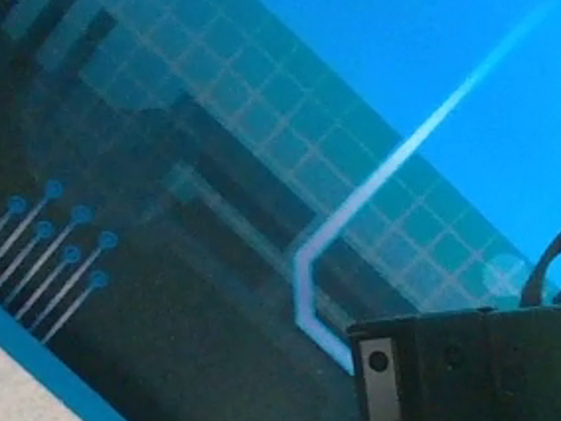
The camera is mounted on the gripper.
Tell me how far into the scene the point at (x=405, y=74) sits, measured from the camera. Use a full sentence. In this image, the depth of the point at (x=405, y=74) is roughly 0.711 m.
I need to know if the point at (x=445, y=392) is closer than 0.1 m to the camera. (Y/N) N
